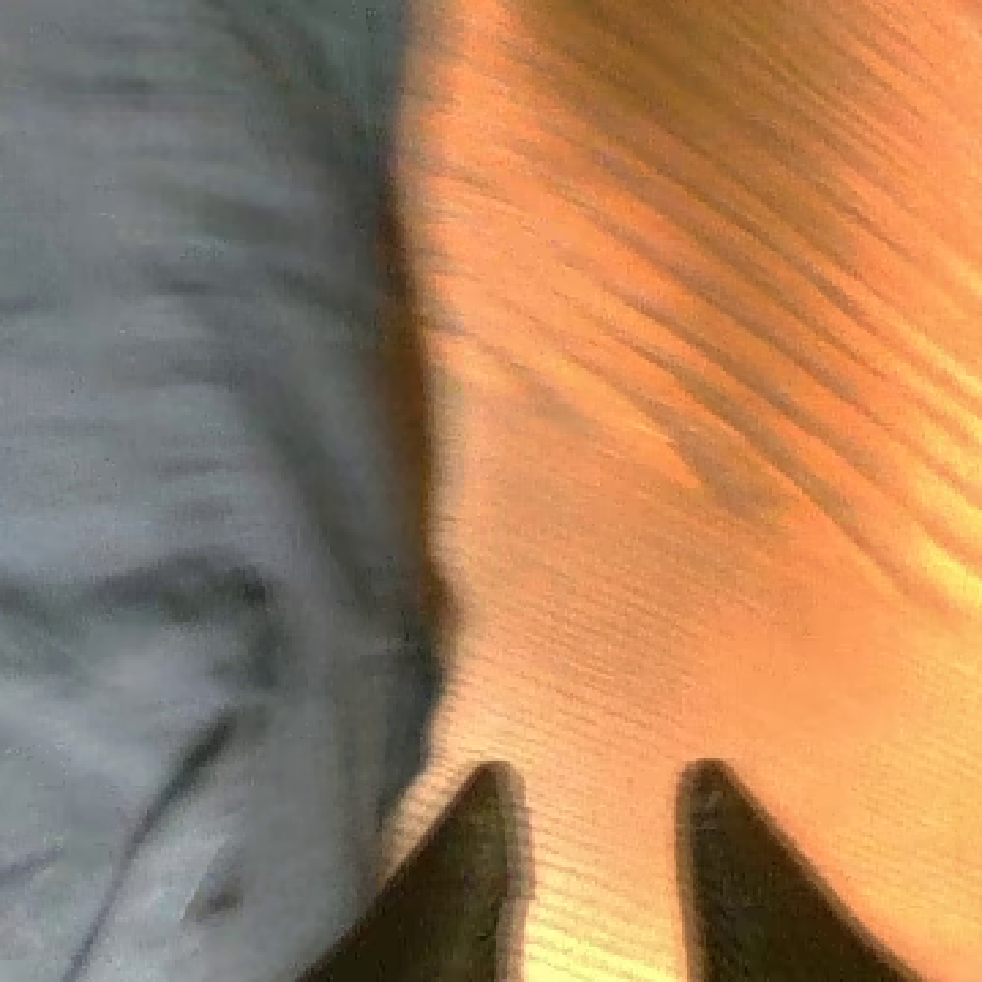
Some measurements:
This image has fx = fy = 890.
[request] The cloth located at (83, 677): how far in front of the fingers, along the direction the hand points in cm? Number only.
[reply] 11.5
[request] How far is the cloth located at (83, 677) laterally from where the fingertips are in cm?
[reply] 13.5 to the left
